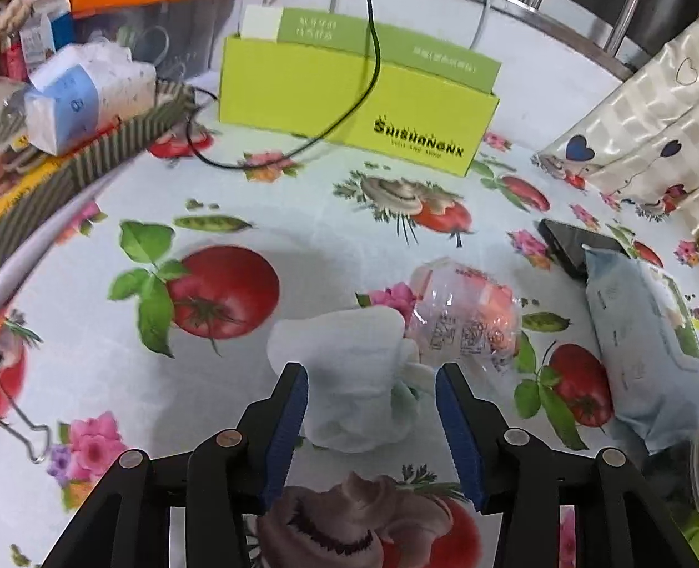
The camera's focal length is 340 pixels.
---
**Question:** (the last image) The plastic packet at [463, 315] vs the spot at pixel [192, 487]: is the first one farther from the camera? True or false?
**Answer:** true

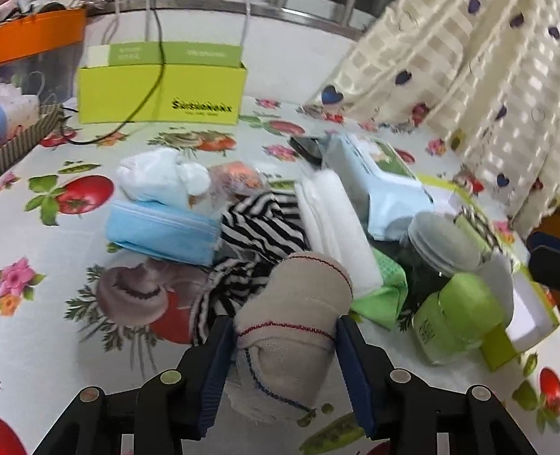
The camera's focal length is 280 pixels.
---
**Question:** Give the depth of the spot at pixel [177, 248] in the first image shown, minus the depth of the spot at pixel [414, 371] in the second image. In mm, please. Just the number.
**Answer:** 27

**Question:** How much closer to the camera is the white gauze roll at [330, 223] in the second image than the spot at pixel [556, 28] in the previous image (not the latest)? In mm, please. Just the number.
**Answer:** 108

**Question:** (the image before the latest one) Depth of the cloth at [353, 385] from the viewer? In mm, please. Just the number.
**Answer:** 123

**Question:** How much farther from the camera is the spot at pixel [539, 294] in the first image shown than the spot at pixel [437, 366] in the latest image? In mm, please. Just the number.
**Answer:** 64

